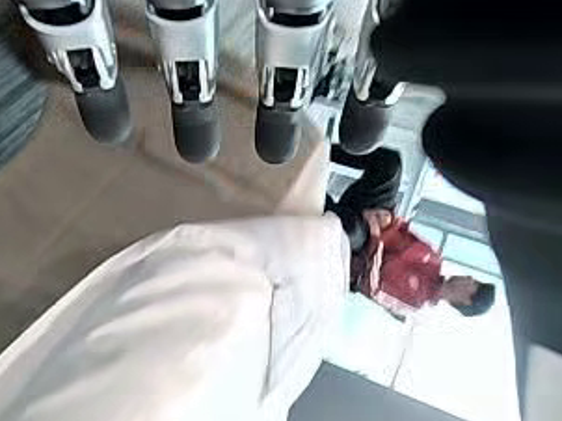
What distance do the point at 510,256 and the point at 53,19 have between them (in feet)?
0.322

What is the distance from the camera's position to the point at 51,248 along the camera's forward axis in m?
0.630

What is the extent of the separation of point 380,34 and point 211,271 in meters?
0.540

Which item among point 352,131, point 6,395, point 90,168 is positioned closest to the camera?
point 352,131

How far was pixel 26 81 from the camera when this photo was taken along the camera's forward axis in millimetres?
1060

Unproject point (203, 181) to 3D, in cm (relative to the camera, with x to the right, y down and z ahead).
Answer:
(-9.9, -3.6, 74.4)

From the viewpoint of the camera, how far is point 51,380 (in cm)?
48.4

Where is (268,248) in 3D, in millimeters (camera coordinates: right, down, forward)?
(-15, 44, 668)

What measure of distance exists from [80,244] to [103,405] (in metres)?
0.213

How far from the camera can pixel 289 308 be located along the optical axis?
675 millimetres

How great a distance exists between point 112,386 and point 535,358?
0.467 m

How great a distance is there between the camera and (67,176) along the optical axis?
72.5cm

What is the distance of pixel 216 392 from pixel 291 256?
198 mm

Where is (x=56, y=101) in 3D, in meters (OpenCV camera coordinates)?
(-0.304, -0.145, 0.808)

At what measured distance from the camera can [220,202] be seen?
0.713 metres

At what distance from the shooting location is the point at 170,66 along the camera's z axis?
0.161 meters

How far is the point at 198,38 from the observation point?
0.493 feet

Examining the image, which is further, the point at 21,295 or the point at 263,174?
the point at 263,174

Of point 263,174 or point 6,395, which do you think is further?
point 263,174

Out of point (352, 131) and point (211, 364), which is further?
point (211, 364)

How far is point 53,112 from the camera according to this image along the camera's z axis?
0.799 metres

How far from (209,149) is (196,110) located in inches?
0.77

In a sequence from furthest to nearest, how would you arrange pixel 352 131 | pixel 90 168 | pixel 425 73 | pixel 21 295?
pixel 90 168, pixel 21 295, pixel 352 131, pixel 425 73
